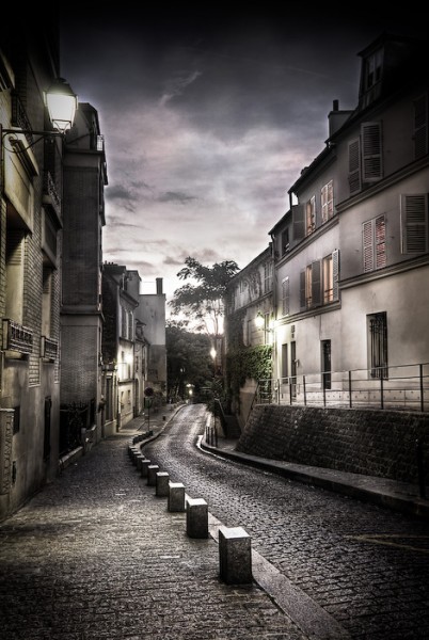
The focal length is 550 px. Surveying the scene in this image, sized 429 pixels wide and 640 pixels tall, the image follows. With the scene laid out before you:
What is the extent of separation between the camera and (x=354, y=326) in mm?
19047

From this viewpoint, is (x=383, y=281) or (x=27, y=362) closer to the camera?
(x=27, y=362)

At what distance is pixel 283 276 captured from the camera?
28266 millimetres

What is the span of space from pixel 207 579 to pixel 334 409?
11796mm

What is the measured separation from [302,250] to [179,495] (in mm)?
17675

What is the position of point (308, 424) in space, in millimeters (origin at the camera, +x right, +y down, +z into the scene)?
(3134, 3453, 18312)

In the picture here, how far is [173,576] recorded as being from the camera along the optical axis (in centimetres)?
570

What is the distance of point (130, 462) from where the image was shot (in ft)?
66.0

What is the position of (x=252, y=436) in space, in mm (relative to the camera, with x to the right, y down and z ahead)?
(1642, 5066, 23922)

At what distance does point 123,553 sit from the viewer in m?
6.72

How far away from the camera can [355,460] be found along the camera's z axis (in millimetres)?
14250

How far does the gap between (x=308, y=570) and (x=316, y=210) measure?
19435 mm

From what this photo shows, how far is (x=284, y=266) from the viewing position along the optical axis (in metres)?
28.2

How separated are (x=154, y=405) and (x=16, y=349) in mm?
52443

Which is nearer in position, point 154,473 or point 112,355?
point 154,473

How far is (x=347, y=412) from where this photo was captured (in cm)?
1587

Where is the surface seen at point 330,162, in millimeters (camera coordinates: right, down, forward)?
(4590, -6240, 21875)

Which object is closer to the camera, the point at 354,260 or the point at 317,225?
the point at 354,260

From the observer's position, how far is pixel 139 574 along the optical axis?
5.81m

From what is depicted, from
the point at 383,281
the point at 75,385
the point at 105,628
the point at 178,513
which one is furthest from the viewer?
the point at 75,385

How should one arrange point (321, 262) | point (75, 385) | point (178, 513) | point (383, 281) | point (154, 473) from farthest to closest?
point (75, 385)
point (321, 262)
point (383, 281)
point (154, 473)
point (178, 513)

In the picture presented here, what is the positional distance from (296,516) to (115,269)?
32.2m

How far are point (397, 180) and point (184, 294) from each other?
35.7 m
